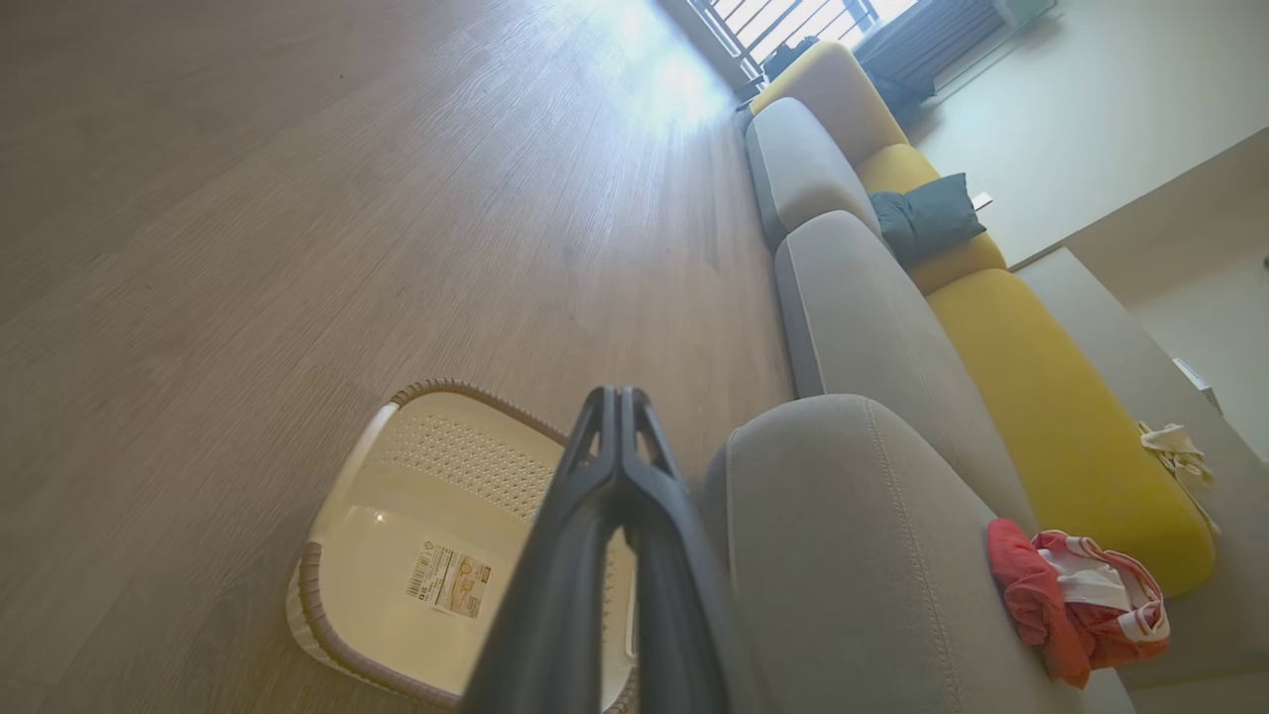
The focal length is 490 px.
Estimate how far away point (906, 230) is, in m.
1.86
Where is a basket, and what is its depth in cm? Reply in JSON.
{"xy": [397, 527], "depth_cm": 47.2}
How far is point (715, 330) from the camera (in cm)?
122.0
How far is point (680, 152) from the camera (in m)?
1.72
